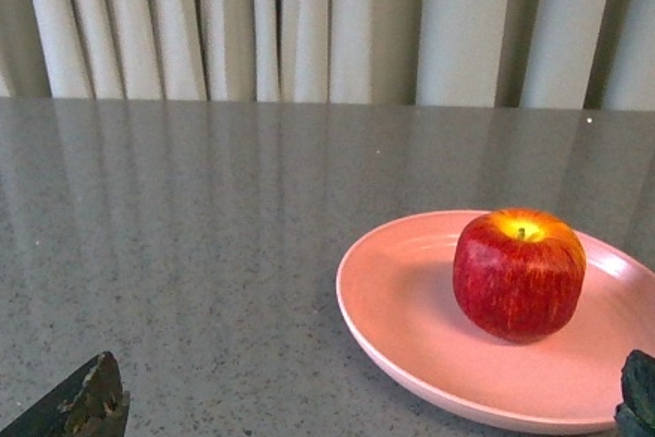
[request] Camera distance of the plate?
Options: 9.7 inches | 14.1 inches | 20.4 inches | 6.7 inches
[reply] 14.1 inches
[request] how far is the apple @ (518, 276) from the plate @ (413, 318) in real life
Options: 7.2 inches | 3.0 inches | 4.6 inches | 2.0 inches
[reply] 3.0 inches
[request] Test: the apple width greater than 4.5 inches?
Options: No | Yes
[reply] No
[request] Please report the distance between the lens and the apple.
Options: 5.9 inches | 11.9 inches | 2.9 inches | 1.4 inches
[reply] 11.9 inches
